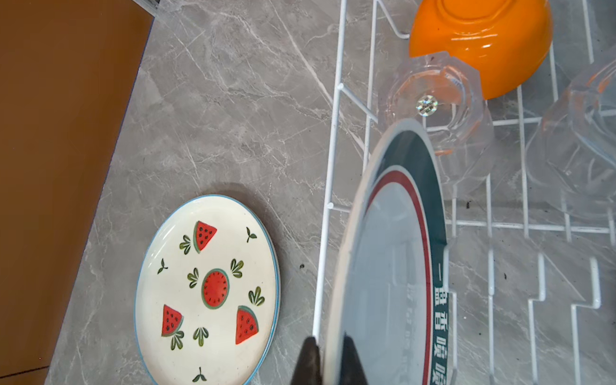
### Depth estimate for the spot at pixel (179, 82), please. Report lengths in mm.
Roughly 491 millimetres.

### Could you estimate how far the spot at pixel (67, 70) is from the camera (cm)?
Approximately 51.5 centimetres.

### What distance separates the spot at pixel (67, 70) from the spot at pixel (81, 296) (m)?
Looks like 0.326 metres.

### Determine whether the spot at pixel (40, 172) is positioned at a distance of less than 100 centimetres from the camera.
Yep

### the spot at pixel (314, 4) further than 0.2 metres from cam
Yep

